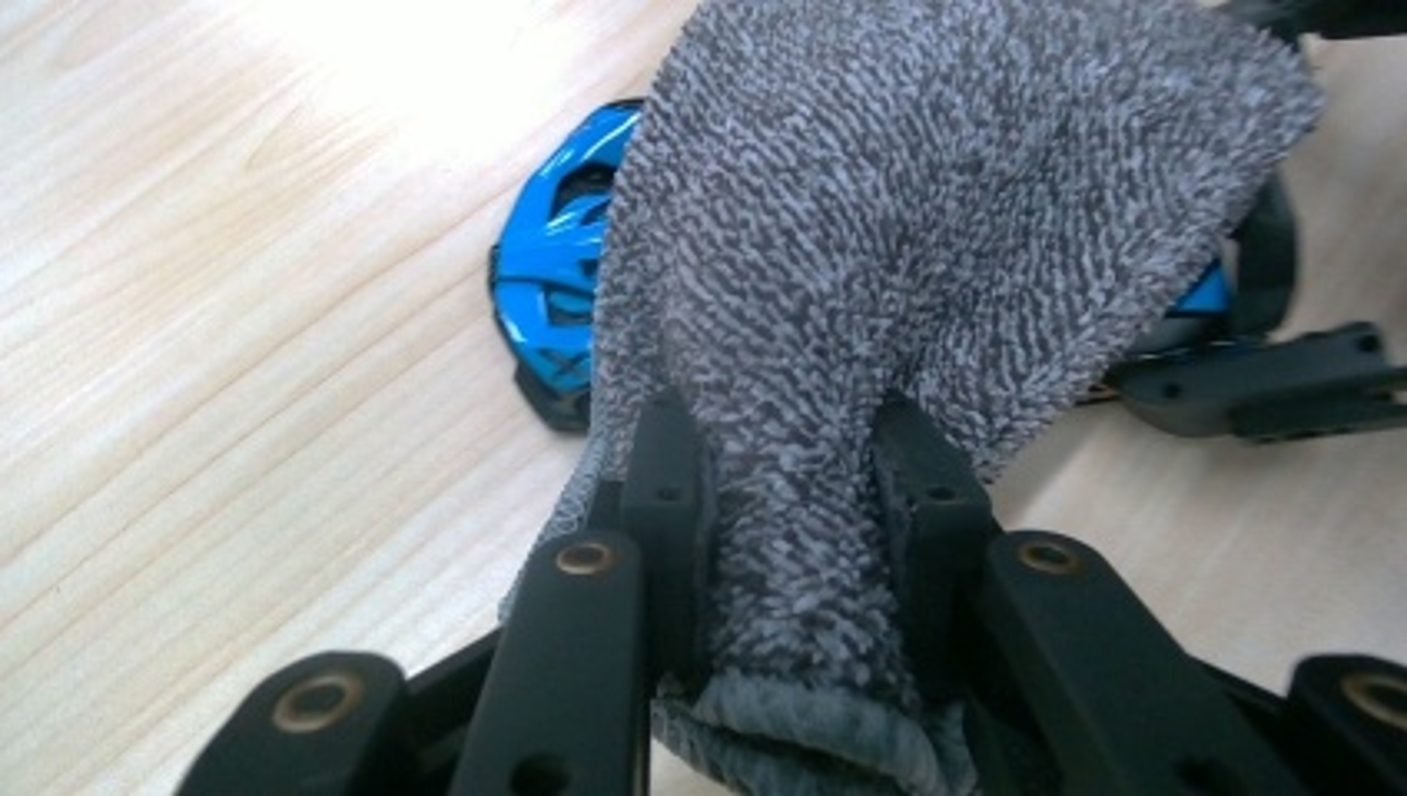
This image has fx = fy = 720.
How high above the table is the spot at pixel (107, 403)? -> The spot at pixel (107, 403) is 0.0 cm above the table.
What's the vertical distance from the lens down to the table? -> The lens's height over the table is 14.6 cm.
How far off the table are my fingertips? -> The tool tip's height over the table is 3.6 cm.
